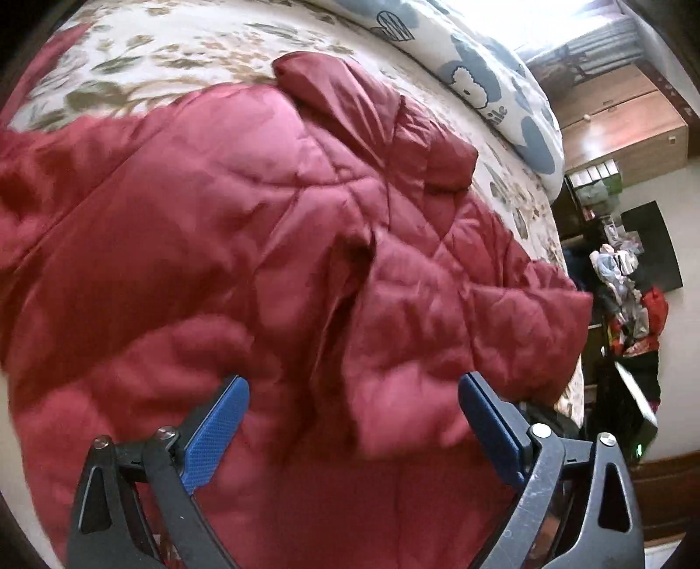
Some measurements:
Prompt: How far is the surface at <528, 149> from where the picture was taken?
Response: 57.5 cm

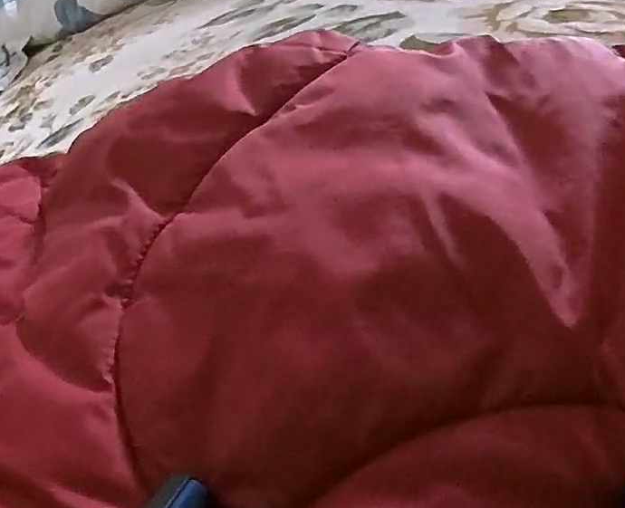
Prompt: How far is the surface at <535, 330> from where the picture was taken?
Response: 10.2 cm

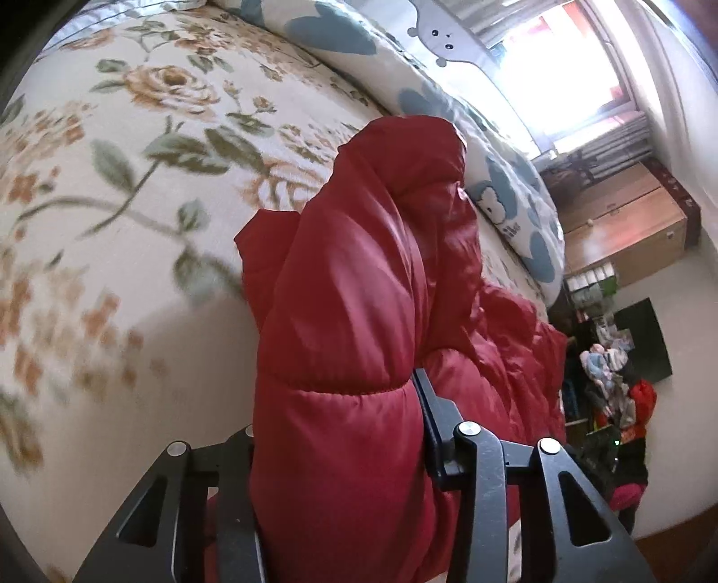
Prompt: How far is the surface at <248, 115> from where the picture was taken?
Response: 23.3 cm

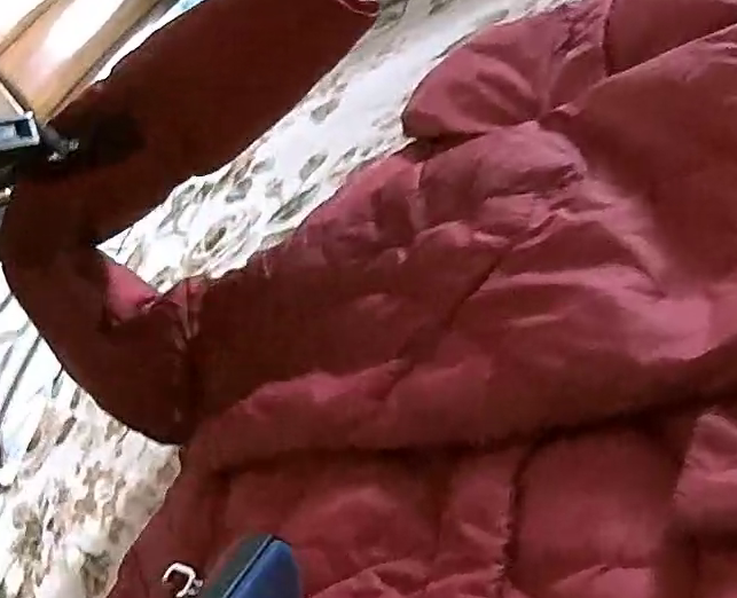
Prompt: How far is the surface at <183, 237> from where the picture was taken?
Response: 79.4 cm

